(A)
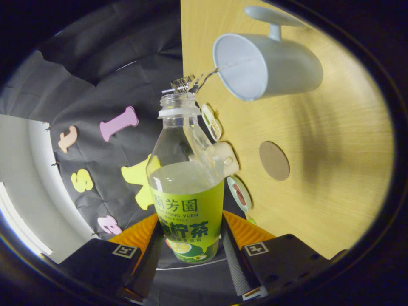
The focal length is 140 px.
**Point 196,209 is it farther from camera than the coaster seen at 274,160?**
No.

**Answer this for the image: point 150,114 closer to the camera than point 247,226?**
No.

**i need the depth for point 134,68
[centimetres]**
About 68.5 centimeters.

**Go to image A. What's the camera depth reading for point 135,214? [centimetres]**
About 80.5 centimeters.

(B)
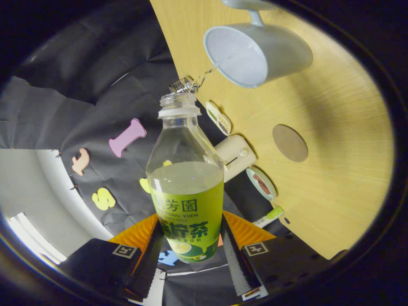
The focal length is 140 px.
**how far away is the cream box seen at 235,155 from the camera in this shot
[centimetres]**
About 44.3 centimeters.

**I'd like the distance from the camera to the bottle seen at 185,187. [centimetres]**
About 8.6 centimeters.

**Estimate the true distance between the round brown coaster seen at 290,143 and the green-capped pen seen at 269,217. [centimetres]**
About 45.6 centimeters.

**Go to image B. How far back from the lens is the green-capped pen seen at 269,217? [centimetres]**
About 50.9 centimeters.

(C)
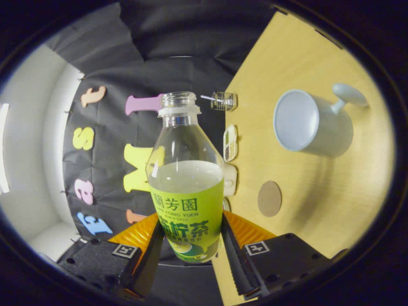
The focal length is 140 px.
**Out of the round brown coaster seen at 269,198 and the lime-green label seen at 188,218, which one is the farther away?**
The round brown coaster.

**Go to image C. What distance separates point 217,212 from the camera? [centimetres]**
About 10.0 centimeters.

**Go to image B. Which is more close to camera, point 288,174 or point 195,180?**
Point 195,180.

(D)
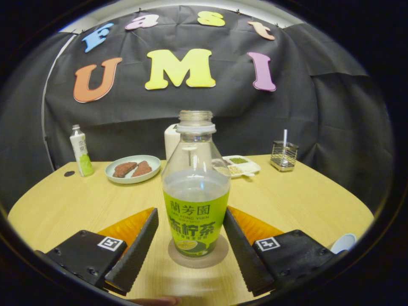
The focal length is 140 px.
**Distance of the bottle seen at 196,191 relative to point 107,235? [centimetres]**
About 8.9 centimeters.

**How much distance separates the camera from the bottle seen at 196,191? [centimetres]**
About 10.3 centimeters.

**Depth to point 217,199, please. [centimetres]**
About 10.8 centimeters.

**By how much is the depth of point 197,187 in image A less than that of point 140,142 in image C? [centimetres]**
70.6 centimeters.

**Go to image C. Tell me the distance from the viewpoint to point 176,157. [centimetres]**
About 8.9 centimeters.

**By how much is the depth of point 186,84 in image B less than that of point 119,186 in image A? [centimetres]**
30.3 centimeters.

